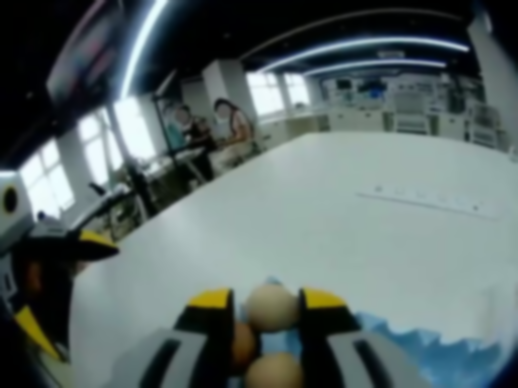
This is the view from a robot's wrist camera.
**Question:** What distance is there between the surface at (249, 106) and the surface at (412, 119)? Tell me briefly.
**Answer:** They're about 3.53 m apart.

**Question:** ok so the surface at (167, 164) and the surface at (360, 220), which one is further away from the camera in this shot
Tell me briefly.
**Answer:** The surface at (167, 164), by depth.

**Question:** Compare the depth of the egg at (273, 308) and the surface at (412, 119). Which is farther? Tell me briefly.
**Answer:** The surface at (412, 119) is the more distant one.

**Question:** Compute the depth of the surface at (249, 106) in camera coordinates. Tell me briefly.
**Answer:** Its depth is about 4.07 m.

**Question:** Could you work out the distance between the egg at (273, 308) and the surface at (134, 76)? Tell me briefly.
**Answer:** I get 4.46 m.

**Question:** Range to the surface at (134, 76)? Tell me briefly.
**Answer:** I'd say 2.59 m.

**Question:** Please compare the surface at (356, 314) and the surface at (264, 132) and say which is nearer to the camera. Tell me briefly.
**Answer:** The nearer one is the surface at (356, 314).

